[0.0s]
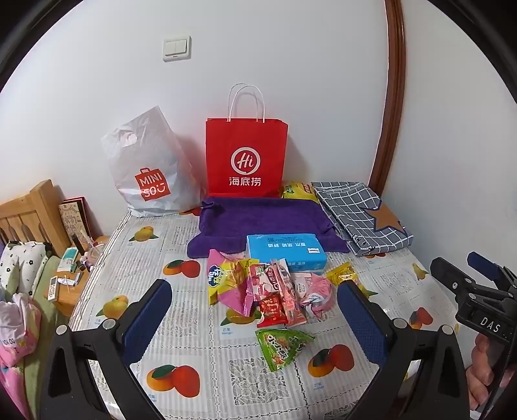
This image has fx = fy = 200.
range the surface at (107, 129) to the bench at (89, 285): 52.2 centimeters
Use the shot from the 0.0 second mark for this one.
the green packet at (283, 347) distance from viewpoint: 24.2 centimeters
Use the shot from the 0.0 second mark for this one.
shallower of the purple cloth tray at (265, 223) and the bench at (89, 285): The bench
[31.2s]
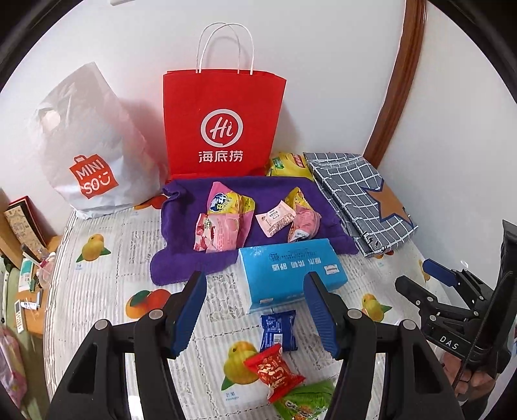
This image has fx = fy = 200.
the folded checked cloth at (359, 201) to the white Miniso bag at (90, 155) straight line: 61.7 centimeters
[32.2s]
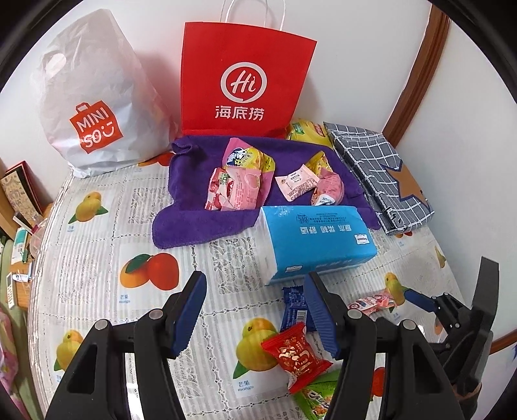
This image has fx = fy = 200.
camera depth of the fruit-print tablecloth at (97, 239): 22.7 centimeters
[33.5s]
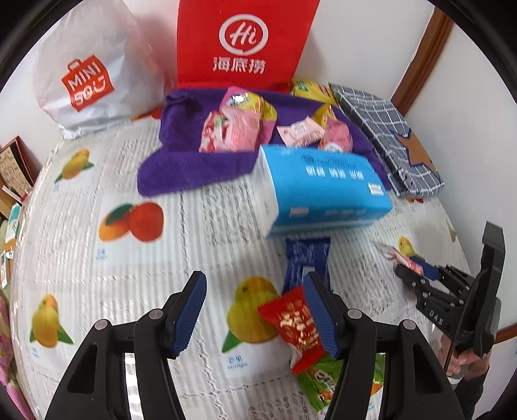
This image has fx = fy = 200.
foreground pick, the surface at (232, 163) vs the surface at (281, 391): The surface at (281, 391)
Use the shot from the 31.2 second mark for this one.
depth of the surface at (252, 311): 26.6 centimeters
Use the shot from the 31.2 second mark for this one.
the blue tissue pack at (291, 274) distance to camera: 26.3 centimeters
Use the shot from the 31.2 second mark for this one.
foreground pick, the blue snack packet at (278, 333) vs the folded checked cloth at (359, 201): The blue snack packet
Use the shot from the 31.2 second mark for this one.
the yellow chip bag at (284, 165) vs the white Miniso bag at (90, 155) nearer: The white Miniso bag
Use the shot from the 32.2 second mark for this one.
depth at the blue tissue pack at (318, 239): 22.5 centimeters
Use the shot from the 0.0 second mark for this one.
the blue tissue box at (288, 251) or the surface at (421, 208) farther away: The surface at (421, 208)
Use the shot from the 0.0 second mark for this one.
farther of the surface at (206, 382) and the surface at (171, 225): The surface at (171, 225)
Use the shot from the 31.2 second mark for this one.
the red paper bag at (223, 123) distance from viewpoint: 34.8 centimeters
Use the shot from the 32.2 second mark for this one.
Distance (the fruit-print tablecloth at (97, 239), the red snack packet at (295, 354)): 30.4 centimeters
